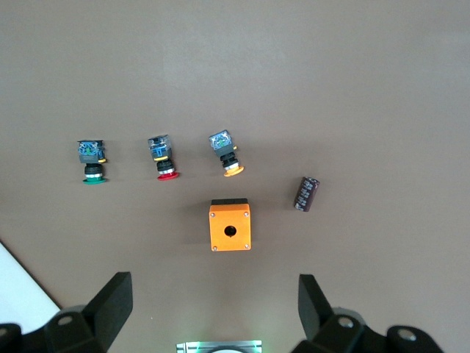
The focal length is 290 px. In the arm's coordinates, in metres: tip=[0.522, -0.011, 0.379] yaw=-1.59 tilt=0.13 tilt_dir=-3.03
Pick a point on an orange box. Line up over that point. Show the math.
Orange box: pixel (229, 213)
Going straight down, the gripper lands at: (225, 162)
Gap right in the picture ≈ 0.007 m
Gap up in the picture ≈ -0.086 m
Picture right, in the arm's axes = (cos(yaw), sin(yaw)) = (cos(-1.59), sin(-1.59)) = (-0.019, -1.000)
Picture up, in the arm's axes = (-sin(yaw), cos(yaw)) = (1.000, -0.019)
Move = gap right × picture right + gap up × picture up = 0.007 × (-0.019, -1.000) + (-0.086) × (1.000, -0.019) = (-0.086, -0.005) m
New position = tip + move = (0.522, -0.011) + (-0.086, -0.005) = (0.436, -0.016) m
Length of the move = √((-0.086)² + (-0.005)²) = 0.086 m
Lined up before moving (within 0.02 m)? 0.086 ≥ 0.02, so no
